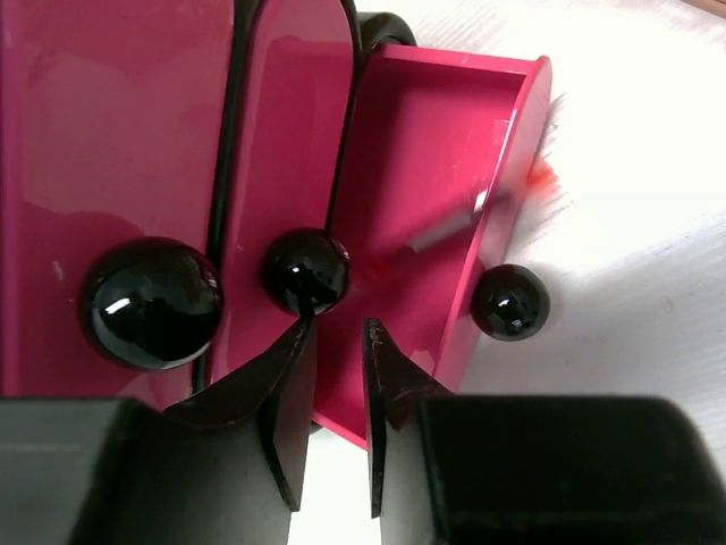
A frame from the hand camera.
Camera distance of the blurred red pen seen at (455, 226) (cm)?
About 20.2 cm.

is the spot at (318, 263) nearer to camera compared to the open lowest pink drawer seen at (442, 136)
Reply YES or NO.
YES.

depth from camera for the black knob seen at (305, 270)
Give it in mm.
About 140 mm.

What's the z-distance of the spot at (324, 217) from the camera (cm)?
About 16.7 cm.

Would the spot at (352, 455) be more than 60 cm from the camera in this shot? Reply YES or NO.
NO.

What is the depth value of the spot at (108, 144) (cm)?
About 9.1 cm.

